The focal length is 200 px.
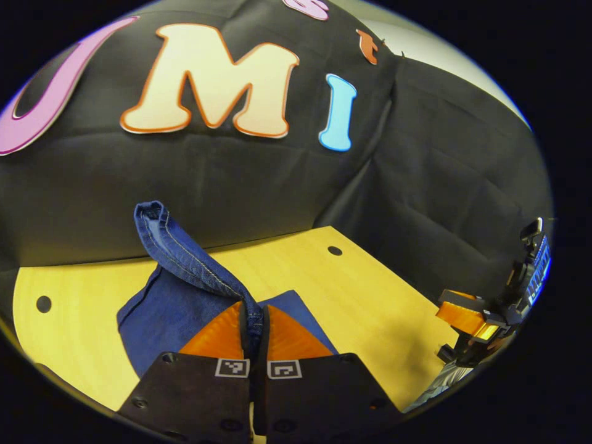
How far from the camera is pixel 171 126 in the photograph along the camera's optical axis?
245 millimetres

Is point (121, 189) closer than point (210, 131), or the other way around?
point (121, 189)

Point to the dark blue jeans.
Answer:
(174,308)

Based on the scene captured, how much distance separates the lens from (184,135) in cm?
27.3

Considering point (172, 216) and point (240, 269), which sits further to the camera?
point (240, 269)

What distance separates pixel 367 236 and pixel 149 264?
36.84 inches

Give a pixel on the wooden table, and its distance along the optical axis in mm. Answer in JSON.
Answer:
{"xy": [371, 295], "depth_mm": 490}

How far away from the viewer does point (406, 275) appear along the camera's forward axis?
89.5cm

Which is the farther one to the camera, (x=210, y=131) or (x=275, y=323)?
(x=210, y=131)

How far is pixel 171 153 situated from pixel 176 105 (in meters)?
0.099

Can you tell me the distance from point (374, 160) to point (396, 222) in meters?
0.340

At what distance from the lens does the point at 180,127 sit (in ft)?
0.850

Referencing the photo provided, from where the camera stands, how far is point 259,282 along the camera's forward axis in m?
0.440

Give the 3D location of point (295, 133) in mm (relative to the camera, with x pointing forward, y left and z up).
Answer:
(457, -8, 254)

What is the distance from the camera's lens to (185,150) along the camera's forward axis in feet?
0.958

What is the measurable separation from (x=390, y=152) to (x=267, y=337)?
92.5 cm

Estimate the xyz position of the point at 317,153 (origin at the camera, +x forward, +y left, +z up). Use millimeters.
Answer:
(565, -73, 235)

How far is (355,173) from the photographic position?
834 millimetres

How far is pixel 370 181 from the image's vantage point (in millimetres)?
876
